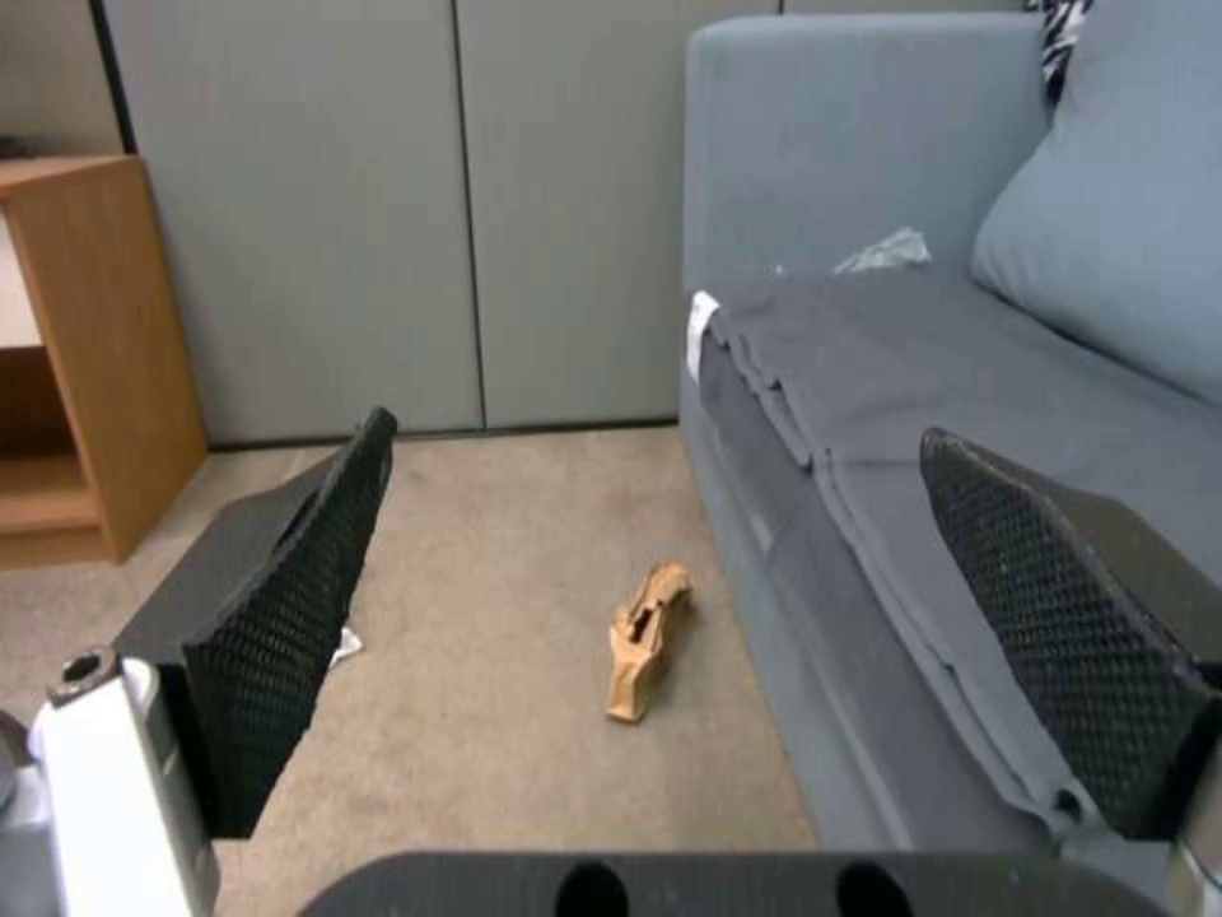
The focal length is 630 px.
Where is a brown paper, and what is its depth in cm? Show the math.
Position in the image: (642, 625)
Endpoints: (611, 626), (667, 650)
Apparent span = √((667 - 611)² + (650 - 626)²) = 61 px
Real span ≈ 6.8 cm
Distance from the camera = focal length · real span / apparent span = 630 · 6.8 / 61 = 70.2 cm
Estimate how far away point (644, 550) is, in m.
0.938
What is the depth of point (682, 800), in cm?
61.9
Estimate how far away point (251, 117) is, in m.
1.030
